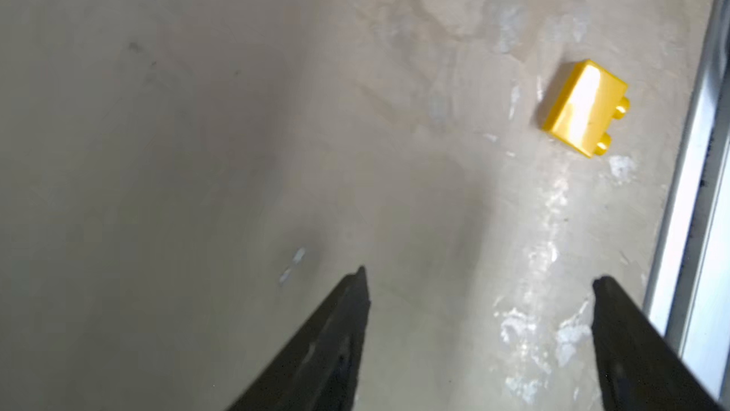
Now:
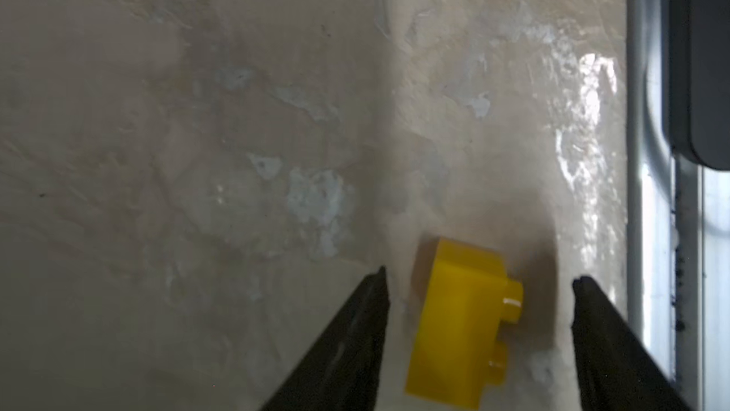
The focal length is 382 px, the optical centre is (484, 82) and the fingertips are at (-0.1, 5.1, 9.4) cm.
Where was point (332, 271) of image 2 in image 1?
[502, 62]
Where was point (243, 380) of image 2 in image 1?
[424, 114]
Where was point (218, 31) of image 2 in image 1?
out of view
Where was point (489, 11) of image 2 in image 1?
out of view
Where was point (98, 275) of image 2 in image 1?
[347, 14]
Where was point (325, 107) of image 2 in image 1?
out of view
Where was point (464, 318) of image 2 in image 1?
[594, 103]
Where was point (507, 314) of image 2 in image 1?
[616, 115]
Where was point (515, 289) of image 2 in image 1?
[625, 102]
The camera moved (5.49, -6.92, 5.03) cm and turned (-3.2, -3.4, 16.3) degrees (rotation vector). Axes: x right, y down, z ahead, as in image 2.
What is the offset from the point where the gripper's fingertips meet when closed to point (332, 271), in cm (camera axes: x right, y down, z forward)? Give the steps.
In image 1: (502, 62)
Lens distortion: small
Without the rotation = (502, 62) rotated by (3.2, 3.4, -16.3) degrees = (515, 33)
Disparity in y = 33 − 271 = -238 px
Pixels from centre = 33 − 82 = -49 px
Depth = (focal length × move down − pixels from centre × move ahead) ÷ disparity = (382 × (-6.92) − (-49) × 5.03) ÷ (-238) = (-2643.44 − (-246.47)) ÷ (-238) = -2396.97 ÷ (-238) = 10.1 cm
Right of the camera ≈ -4.0 cm
Down from the camera ≈ 4.6 cm
From the fingertips = (right, down, depth) − fingertips = (-4.0, 4.6, 10.1) − (-0.1, 5.1, 9.4) = (-3.9, -0.5, 0.7) cm
Would closing now pinch that exact spot? maybe
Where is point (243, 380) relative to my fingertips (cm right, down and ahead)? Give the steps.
In image 1: (424, 114)
Lens distortion: small
Without the rotation = (424, 114) rotated by (3.2, 3.4, -16.3) degrees = (455, 105)
Disparity in y = 105 − 380 = -275 px
Pixels from centre = 105 − 82 = 23 px
Depth = (focal length × move down − pixels from centre × move ahead) ÷ disparity = (382 × (-6.92) − 23 × 5.03) ÷ (-275) = (-2643.44 − 115.69) ÷ (-275) = -2759.13 ÷ (-275) = 10.0 cm
Right of the camera ≈ -6.3 cm
Down from the camera ≈ 7.3 cm
From the fingertips = (right, down, depth) − fingertips = (-6.3, 7.3, 10.0) − (-0.1, 5.1, 9.4) = (-6.2, 2.2, 0.6) cm
Would closing now pinch that exact spot? no
